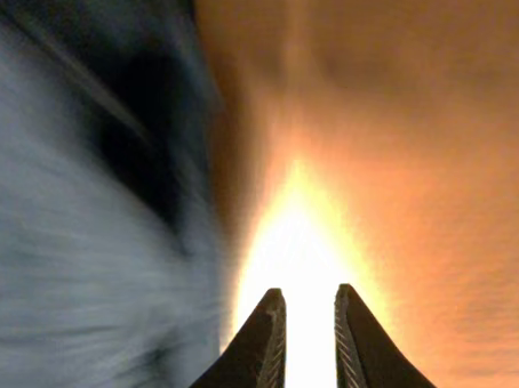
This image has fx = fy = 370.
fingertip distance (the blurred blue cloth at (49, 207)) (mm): 143
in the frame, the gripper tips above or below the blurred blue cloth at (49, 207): below
